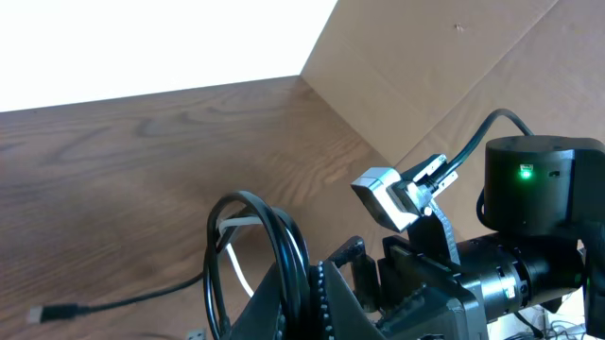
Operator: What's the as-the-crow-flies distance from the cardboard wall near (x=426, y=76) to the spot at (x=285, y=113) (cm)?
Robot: 36.0
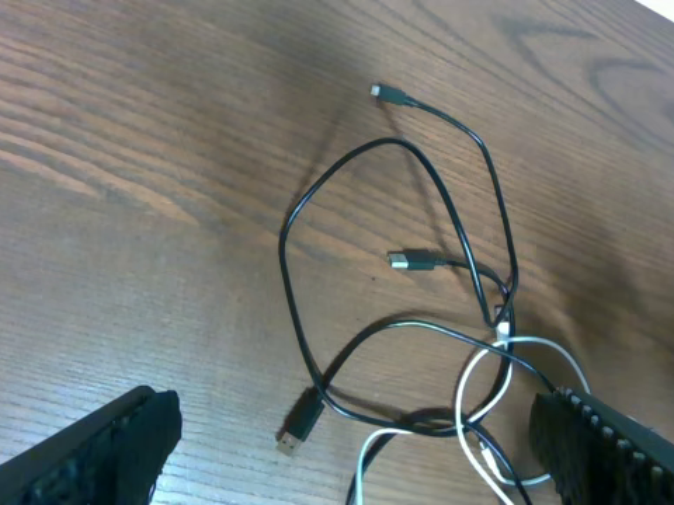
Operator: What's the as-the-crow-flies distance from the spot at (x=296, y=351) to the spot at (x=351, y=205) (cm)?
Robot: 11.2
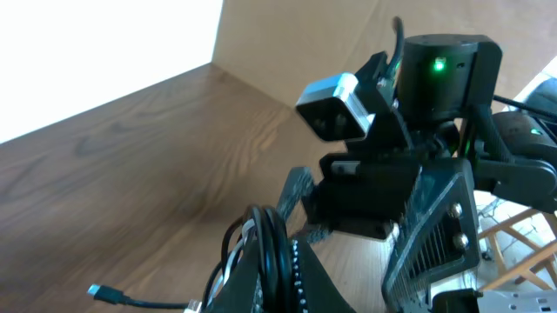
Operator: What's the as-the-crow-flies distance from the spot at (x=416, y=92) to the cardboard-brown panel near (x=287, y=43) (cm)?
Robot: 67.2
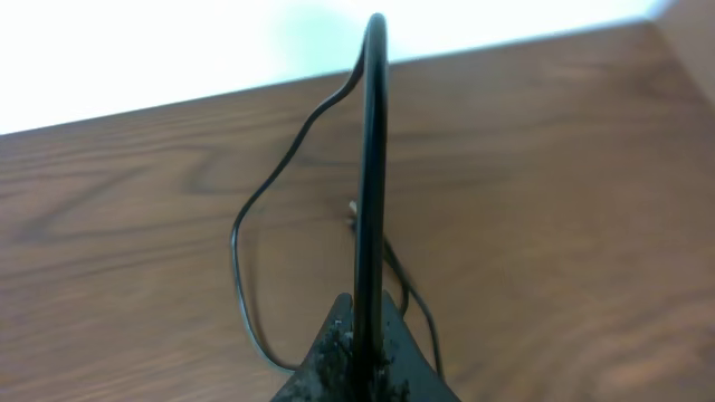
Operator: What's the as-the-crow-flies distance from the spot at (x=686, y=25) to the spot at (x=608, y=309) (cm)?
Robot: 35.4
